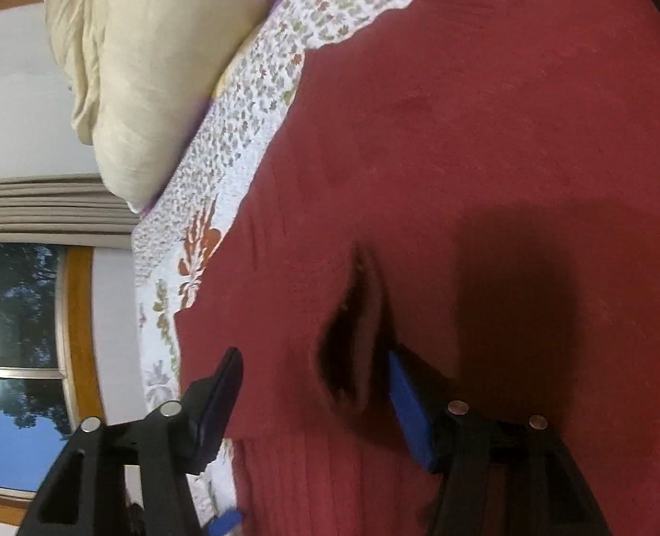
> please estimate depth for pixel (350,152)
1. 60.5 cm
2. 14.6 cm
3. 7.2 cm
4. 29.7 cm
2
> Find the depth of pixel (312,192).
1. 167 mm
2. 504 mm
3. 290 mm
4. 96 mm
1
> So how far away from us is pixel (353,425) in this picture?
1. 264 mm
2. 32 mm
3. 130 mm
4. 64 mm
3
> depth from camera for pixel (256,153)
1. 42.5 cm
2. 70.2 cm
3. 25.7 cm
3
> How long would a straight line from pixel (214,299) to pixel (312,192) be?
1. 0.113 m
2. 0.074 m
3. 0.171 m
3
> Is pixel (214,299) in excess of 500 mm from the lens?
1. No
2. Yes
1
